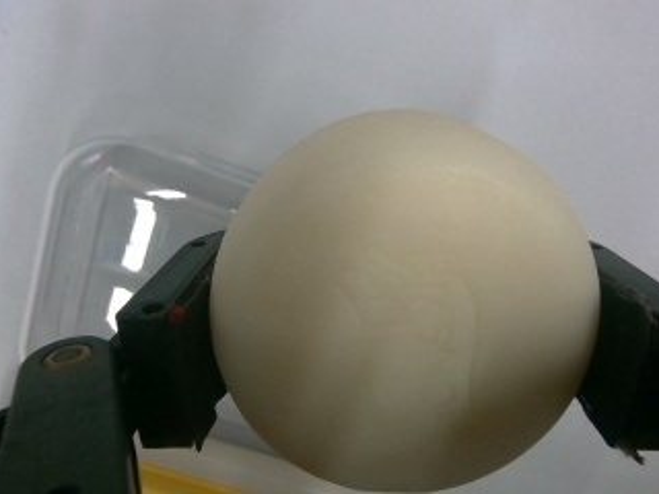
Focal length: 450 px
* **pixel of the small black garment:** can't see any small black garment
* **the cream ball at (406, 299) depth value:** 7.0 cm
